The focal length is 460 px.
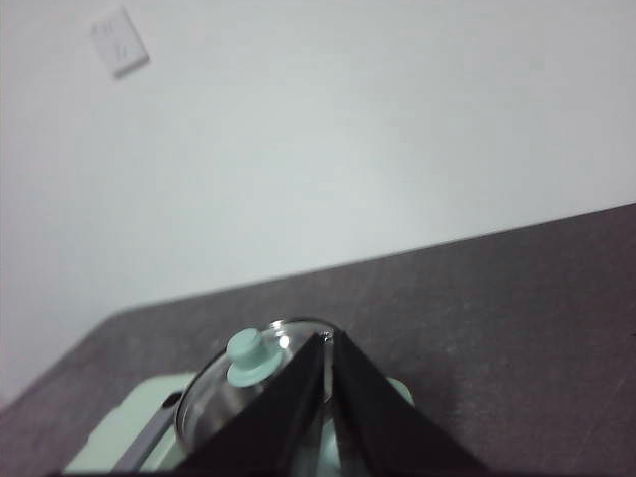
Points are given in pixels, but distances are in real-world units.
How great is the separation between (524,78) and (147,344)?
2.609ft

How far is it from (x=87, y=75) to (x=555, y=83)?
0.79 metres

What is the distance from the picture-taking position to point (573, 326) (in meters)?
0.50

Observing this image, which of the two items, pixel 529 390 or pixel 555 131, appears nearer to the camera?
pixel 529 390

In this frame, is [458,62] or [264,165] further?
[264,165]

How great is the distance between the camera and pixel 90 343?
1007mm

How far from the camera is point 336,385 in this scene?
108mm

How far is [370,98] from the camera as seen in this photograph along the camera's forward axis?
2.390 ft

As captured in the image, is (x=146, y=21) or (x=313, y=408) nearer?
(x=313, y=408)

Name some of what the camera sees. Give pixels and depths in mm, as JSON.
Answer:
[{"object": "green knob", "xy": [252, 355], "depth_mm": 360}]

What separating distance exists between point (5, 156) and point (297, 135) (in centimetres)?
65.5

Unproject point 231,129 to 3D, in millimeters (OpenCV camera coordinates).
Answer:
(-156, -197, 826)

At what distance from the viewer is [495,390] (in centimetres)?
46.7

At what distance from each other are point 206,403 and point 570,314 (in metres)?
0.41

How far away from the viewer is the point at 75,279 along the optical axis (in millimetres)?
1101

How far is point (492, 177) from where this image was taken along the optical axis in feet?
2.37

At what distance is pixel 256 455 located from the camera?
0.229 feet

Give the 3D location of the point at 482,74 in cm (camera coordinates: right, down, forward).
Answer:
(23.8, -23.8, 66.0)
